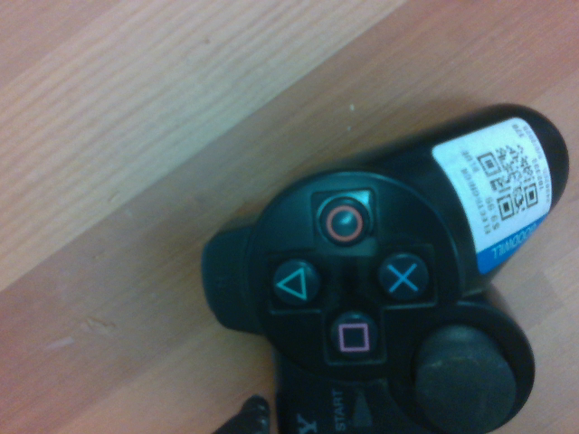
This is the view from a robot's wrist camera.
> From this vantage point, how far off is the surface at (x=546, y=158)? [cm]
11.8 cm
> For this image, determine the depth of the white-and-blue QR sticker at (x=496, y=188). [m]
0.111 m
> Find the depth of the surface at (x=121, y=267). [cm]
14.6 cm
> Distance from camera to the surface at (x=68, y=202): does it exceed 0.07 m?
Yes
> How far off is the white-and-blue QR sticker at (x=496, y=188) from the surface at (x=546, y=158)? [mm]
16 mm
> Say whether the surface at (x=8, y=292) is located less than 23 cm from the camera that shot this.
Yes
